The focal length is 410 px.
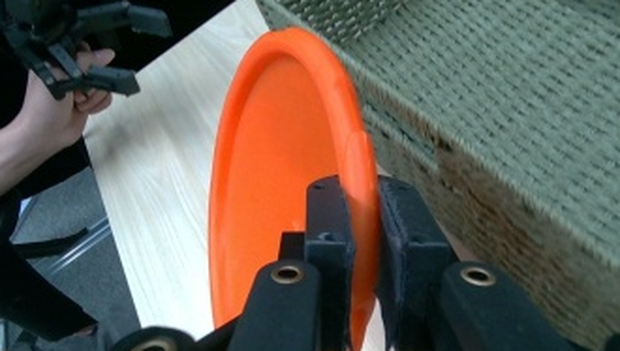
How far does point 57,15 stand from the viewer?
388mm

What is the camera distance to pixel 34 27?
37.1 cm

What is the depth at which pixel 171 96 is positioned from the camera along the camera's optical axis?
520mm

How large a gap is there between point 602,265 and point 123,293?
133.6cm

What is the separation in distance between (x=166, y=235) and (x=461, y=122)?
290 millimetres

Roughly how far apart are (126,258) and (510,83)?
0.387 m

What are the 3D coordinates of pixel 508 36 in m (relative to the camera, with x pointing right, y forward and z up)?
(0.181, 0.369, 0.127)

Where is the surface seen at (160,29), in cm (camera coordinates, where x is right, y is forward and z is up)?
(-15.0, 41.3, 14.7)

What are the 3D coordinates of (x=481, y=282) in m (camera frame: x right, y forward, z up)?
(0.028, 0.066, -0.017)

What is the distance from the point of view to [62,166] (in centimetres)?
136.5

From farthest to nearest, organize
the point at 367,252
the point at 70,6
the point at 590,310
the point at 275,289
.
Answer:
the point at 70,6
the point at 590,310
the point at 367,252
the point at 275,289

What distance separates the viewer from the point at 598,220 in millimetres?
262

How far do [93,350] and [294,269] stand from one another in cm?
49.0

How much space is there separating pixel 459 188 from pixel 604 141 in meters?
0.143

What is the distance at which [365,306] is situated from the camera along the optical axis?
0.087 meters

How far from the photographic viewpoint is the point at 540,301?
0.223m

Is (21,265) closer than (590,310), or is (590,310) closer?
(590,310)

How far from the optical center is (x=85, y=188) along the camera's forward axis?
159.2 cm

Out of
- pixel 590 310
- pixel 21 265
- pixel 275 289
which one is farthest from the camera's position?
pixel 21 265

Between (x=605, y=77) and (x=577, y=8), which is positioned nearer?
(x=605, y=77)

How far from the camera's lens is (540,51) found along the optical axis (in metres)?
0.348

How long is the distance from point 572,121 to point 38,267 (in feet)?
5.446
